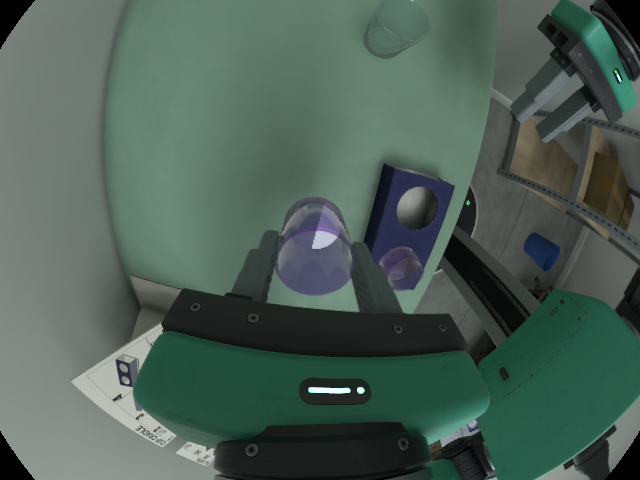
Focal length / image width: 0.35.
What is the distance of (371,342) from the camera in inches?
2.62

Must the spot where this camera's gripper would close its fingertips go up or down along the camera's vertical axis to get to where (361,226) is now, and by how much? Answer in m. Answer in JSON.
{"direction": "up", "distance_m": 0.025}

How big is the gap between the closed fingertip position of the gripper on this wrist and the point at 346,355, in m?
0.107

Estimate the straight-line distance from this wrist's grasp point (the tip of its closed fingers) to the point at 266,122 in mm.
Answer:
187

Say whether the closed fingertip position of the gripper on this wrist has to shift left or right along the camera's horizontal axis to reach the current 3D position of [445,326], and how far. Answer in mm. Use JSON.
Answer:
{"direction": "right", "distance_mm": 54}

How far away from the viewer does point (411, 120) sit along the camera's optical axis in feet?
0.824

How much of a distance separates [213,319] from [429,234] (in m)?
0.283

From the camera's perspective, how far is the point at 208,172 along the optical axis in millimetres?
276

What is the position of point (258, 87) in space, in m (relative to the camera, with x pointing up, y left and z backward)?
(0.190, 0.077, -0.228)

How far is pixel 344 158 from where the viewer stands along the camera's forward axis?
0.276 metres

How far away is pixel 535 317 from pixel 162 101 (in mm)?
735

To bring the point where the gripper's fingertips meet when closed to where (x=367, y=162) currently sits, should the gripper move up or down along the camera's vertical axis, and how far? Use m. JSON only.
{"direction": "up", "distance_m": 0.107}

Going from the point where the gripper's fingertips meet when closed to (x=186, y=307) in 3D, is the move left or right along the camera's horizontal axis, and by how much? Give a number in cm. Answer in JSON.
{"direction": "left", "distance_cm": 4.1}

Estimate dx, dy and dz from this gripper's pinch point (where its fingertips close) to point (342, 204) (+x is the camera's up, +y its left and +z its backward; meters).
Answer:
(0.054, -0.035, -0.140)

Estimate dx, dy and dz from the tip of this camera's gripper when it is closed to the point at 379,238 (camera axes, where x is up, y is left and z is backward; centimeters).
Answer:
(0.8, -8.0, -11.5)

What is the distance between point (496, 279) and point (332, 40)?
2.477 ft

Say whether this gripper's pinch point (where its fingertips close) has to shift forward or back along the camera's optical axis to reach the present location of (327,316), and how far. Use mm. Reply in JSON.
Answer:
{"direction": "back", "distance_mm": 90}

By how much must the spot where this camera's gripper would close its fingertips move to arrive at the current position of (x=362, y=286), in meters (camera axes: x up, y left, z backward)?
(-0.021, -0.029, 0.038)

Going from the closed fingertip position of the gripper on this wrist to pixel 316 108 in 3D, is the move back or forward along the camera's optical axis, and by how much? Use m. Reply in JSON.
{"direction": "forward", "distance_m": 0.080}

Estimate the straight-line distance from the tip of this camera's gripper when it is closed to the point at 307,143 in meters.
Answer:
0.163
